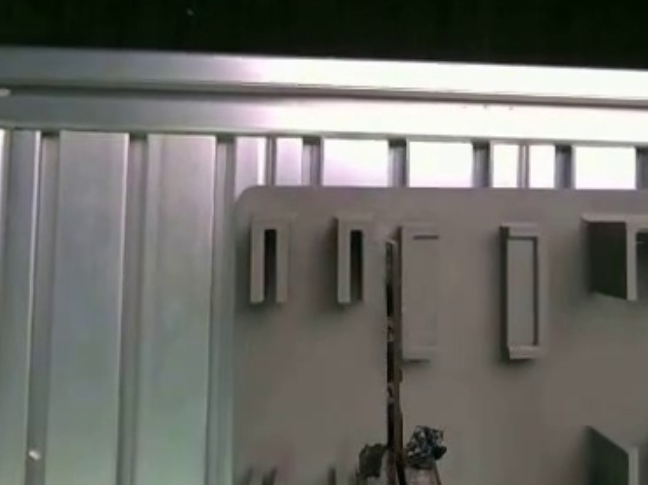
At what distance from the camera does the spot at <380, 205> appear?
About 31.3 centimeters
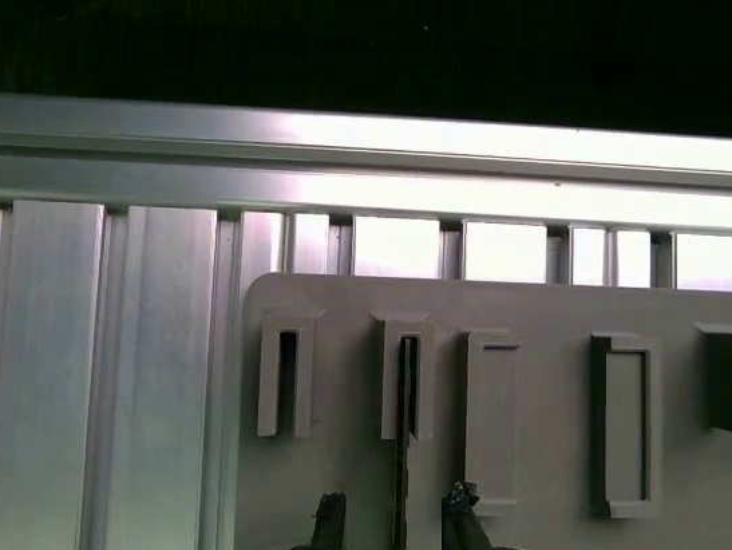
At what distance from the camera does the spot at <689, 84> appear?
About 105.4 centimeters
